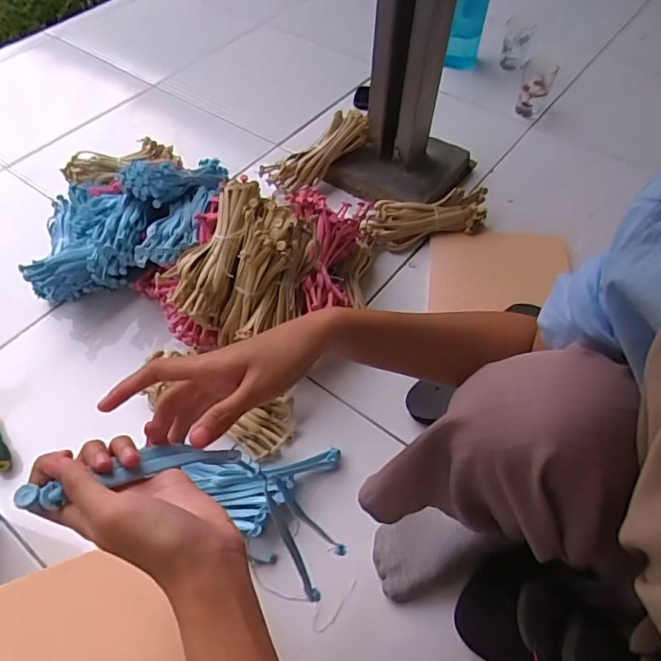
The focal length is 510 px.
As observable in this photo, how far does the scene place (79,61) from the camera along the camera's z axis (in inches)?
56.19

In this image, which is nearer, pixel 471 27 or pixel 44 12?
pixel 471 27

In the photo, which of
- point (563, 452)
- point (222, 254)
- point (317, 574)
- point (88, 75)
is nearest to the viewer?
point (563, 452)

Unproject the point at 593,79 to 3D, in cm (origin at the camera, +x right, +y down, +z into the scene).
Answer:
(57.2, -54.6, 110.9)

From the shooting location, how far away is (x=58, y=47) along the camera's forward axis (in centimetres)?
136.4

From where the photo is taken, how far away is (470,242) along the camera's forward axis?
0.880m

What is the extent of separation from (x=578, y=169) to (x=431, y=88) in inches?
12.92

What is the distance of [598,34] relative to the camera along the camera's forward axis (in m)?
1.193

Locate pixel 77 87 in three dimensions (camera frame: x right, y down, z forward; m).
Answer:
(-0.750, -0.721, 1.509)

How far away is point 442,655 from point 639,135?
95.2 cm

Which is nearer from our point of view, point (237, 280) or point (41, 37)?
point (237, 280)

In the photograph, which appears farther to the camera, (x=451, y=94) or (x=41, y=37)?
(x=41, y=37)

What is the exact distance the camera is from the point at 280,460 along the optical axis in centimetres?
67.7

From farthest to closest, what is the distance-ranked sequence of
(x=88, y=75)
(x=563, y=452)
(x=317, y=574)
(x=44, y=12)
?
(x=44, y=12)
(x=88, y=75)
(x=317, y=574)
(x=563, y=452)

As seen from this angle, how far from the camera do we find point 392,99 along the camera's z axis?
2.925 ft

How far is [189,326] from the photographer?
70.8cm

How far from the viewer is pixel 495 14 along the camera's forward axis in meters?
1.188

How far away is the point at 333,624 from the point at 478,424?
0.392m

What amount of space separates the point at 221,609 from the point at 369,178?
2.676 feet

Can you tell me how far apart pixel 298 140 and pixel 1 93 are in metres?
0.955

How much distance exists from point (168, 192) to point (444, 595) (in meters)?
0.658

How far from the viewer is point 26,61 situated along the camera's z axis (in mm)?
1372

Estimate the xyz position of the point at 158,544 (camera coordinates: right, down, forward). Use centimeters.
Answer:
(-8.5, 10.6, 25.2)
